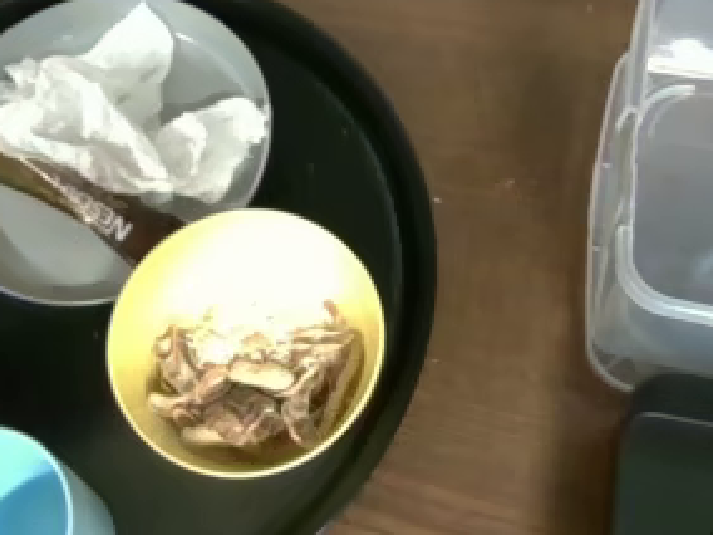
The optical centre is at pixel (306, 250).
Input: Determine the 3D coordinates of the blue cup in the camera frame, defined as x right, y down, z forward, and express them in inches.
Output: (-5.0, 4.6, 14.1)
